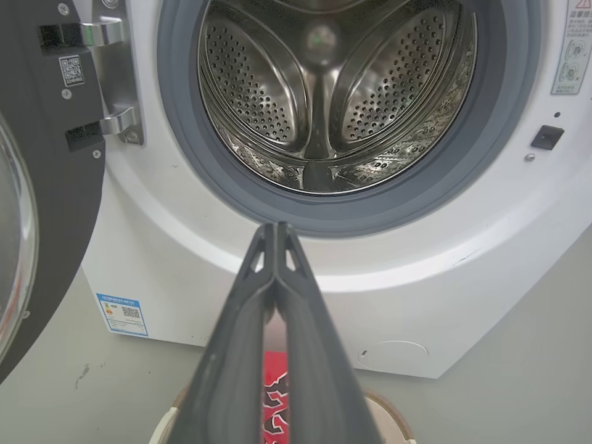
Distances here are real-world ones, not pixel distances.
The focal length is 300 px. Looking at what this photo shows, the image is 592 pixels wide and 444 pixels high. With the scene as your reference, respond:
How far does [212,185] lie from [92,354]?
42.8 cm

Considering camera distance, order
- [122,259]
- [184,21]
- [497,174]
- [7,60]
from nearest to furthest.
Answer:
1. [7,60]
2. [184,21]
3. [497,174]
4. [122,259]

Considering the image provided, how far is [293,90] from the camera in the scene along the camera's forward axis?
0.635 metres

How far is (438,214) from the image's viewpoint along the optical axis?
361 millimetres

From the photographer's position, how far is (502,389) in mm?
601

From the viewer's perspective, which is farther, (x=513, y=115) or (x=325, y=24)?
(x=325, y=24)

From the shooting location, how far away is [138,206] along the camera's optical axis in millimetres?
347

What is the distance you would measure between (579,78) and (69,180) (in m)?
0.451

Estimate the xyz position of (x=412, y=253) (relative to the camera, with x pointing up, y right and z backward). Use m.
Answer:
(-0.041, 0.149, -0.398)

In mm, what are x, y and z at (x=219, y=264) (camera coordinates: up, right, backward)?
(-57, -102, -402)

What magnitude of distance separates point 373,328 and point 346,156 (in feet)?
1.302

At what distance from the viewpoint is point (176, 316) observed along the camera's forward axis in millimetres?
484

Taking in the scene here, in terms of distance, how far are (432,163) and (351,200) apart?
10.9cm

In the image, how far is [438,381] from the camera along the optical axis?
23.47 inches

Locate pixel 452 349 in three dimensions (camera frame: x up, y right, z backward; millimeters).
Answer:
(-207, 253, -504)

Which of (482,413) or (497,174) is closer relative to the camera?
(497,174)

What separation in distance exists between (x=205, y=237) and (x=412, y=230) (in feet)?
0.862

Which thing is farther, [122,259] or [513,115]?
[122,259]

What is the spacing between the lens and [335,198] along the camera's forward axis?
1.400ft

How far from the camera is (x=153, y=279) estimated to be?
1.405 feet

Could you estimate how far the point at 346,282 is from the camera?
1.383 ft

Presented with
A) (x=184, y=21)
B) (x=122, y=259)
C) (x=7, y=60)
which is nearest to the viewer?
(x=7, y=60)

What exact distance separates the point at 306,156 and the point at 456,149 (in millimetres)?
437
